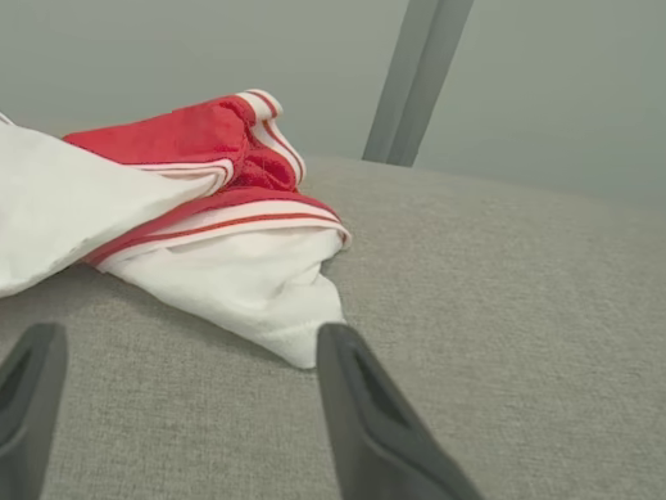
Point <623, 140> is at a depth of 884 mm.
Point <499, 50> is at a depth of 784 mm.
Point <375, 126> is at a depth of 802 mm.
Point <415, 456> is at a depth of 83 mm.
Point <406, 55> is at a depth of 761 mm.
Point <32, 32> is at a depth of 641 mm.
